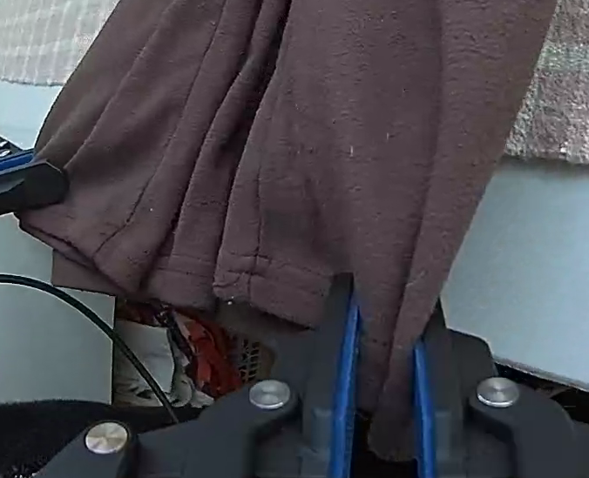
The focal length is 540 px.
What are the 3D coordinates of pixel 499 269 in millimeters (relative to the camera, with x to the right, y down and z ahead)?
(71, 12, 177)

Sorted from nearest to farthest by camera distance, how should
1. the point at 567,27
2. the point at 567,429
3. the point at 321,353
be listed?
the point at 567,429, the point at 321,353, the point at 567,27

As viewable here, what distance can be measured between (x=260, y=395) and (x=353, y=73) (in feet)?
0.27

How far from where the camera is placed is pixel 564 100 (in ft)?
0.52

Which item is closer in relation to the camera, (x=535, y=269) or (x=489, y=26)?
(x=489, y=26)

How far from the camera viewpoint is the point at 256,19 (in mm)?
192

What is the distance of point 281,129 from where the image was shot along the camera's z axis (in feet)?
0.48

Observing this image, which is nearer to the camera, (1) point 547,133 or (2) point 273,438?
(2) point 273,438

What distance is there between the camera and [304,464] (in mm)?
74

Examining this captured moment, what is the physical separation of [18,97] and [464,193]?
52.7 centimetres

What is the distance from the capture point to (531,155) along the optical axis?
167 mm

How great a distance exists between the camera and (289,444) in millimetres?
78

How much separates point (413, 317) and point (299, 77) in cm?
7.4

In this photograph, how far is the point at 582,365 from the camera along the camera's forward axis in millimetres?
156

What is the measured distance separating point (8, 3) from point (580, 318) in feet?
2.41

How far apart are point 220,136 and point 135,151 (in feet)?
0.19

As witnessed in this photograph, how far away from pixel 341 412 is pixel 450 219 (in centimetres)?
4.9

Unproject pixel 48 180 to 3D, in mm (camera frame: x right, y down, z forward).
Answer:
(-128, -25, 255)

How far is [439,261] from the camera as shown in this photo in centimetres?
10.8

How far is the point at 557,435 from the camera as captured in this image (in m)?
0.07

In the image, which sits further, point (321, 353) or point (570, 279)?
point (570, 279)

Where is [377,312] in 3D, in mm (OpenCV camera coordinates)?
(18, 17, 118)

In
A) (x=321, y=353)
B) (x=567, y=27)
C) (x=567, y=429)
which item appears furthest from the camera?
(x=567, y=27)
